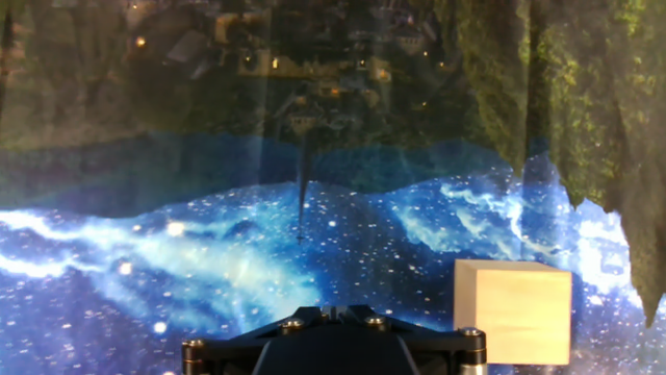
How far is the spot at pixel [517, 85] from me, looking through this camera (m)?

0.348

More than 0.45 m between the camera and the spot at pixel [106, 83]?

No.

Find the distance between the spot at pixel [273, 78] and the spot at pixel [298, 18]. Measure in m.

0.049

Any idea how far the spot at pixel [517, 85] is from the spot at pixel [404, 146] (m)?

0.094

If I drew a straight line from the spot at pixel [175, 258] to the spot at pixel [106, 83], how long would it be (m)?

0.141

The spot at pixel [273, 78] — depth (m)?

0.351

